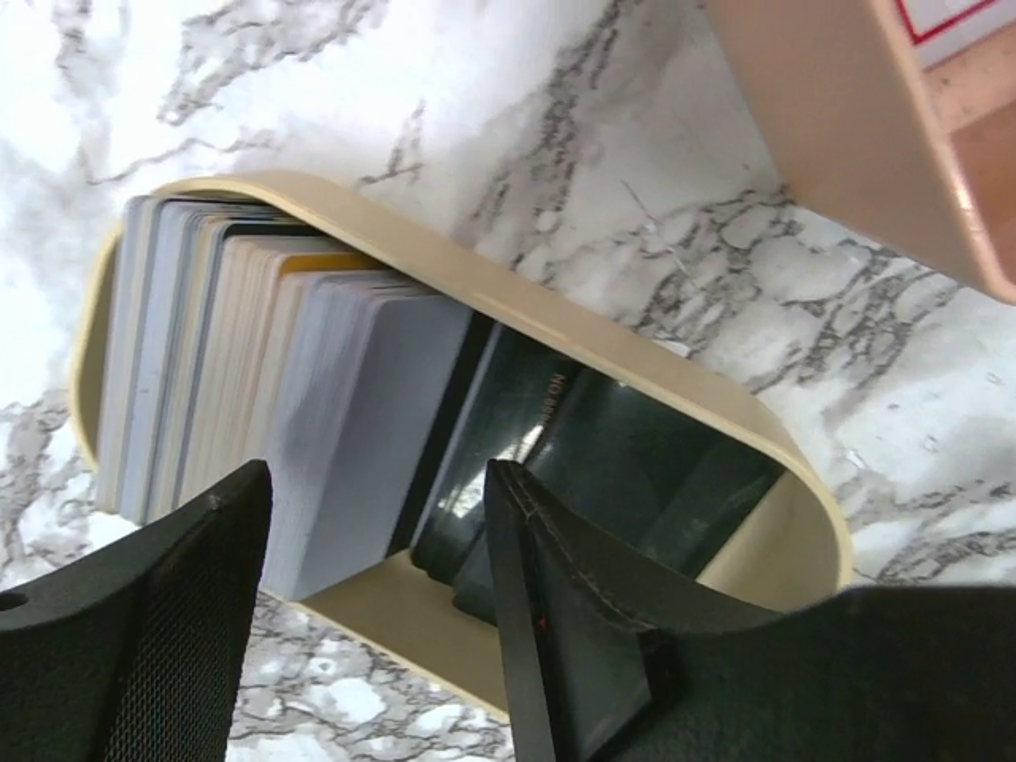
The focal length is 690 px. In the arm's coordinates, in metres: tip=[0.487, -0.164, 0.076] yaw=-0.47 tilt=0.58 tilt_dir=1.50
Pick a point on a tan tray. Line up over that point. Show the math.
Tan tray: pixel (781, 564)
Going straight down, the gripper lands at: (400, 439)
Error right in the image ≈ 0.095 m
Error up in the image ≈ -0.032 m
Image right, in the arm's axes = (cos(yaw), sin(yaw)) = (cos(-0.47), sin(-0.47)) = (0.892, -0.453)
Image up, in the arm's axes = (-sin(yaw), cos(yaw)) = (0.453, 0.892)
Move = error right × image right + error up × image up = 0.095 × (0.892, -0.453) + (-0.032) × (0.453, 0.892) = (0.070, -0.072) m
Target = tip + move = (0.487, -0.164) + (0.070, -0.072) = (0.557, -0.236) m
Length of the move = √(0.070² + (-0.072)²) = 0.100 m
Lined up to begin with (within 0.02 m)? 0.100 ≥ 0.02, so no
